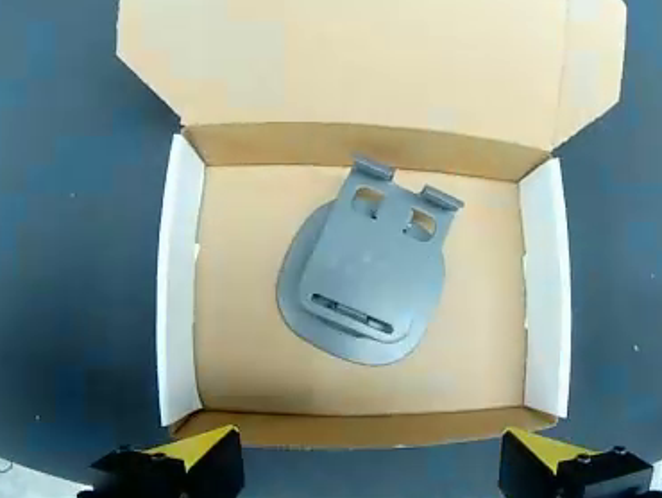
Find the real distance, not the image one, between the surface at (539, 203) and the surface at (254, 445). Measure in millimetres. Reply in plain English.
The surface at (254, 445) lies at a distance from the surface at (539, 203) of about 184mm.
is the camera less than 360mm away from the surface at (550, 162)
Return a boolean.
True
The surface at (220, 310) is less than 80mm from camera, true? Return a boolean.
False
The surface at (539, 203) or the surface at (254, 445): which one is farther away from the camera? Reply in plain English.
Of the surface at (539, 203) and the surface at (254, 445), the one farther from the camera is the surface at (539, 203).
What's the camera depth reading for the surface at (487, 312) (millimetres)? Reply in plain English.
As far as I can tell, the surface at (487, 312) is 193mm from the camera.
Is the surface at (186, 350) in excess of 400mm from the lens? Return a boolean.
False
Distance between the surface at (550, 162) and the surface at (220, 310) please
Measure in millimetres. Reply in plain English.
distance from the surface at (550, 162) to the surface at (220, 310) is roughly 188mm
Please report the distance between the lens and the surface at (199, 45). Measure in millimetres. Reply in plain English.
The z-distance from the camera to the surface at (199, 45) is 150mm.
